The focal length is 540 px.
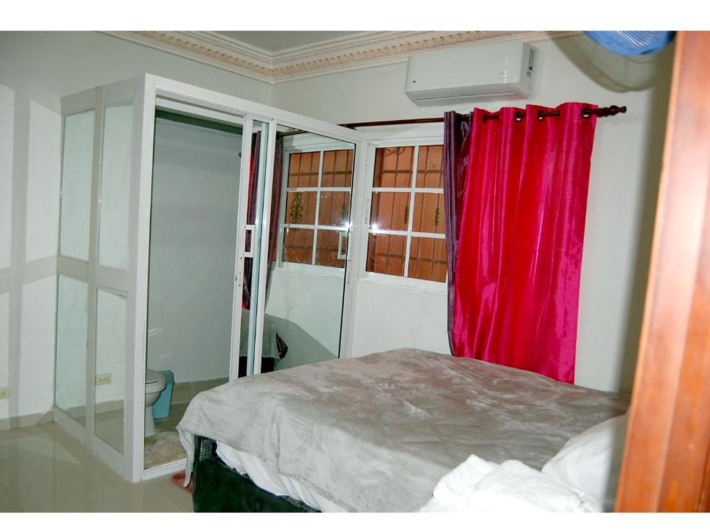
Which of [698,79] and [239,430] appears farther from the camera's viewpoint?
[239,430]

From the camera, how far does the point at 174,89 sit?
2695mm

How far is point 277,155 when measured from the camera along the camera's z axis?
333cm

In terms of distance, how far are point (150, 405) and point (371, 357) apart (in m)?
1.32

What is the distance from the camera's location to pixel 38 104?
3.23 meters

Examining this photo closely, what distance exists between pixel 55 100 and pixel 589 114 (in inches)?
122

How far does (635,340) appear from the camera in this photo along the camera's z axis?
277 cm

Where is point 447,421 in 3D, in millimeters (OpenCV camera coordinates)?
(339, 571, 1974)

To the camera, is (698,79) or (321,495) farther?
(321,495)

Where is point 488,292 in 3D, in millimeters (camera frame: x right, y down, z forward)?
(775, 152, 3117)

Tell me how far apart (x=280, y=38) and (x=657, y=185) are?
271 centimetres

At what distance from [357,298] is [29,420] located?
2.27 m

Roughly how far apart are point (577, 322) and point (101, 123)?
279 centimetres

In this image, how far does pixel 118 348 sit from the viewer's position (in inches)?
113

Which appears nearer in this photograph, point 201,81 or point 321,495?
point 321,495

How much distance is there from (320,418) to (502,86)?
2135mm

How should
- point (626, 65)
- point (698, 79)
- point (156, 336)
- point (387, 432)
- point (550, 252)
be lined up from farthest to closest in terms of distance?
point (156, 336), point (550, 252), point (626, 65), point (387, 432), point (698, 79)

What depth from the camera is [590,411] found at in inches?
85.2

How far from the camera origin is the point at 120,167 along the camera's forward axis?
284cm

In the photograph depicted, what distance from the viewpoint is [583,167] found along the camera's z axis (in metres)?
2.83

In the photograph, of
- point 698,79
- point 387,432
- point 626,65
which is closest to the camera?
point 698,79

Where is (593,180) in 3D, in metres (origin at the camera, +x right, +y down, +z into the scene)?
(1.28, -0.46, 2.89)

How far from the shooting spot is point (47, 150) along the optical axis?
10.8ft
